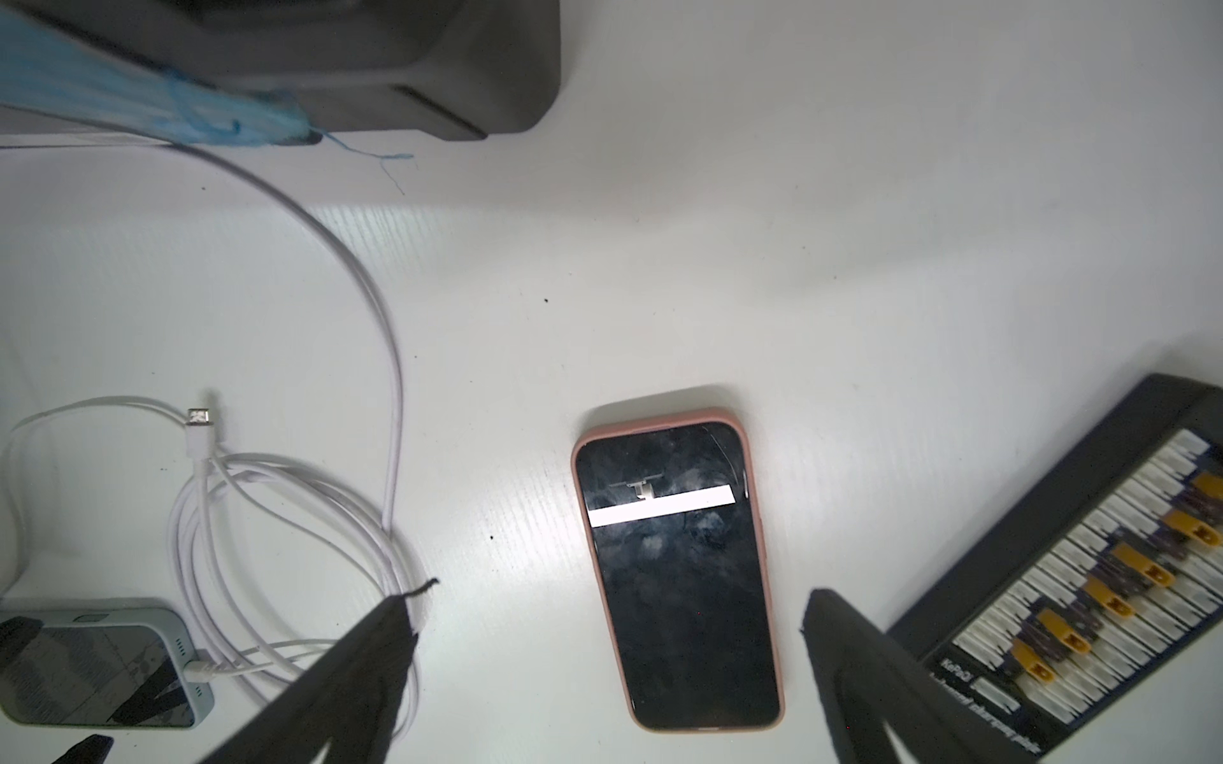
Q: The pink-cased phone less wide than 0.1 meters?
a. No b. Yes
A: b. Yes
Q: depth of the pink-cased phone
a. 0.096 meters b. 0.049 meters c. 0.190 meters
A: c. 0.190 meters
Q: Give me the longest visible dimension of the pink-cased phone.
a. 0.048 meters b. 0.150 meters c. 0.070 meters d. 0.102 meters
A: b. 0.150 meters
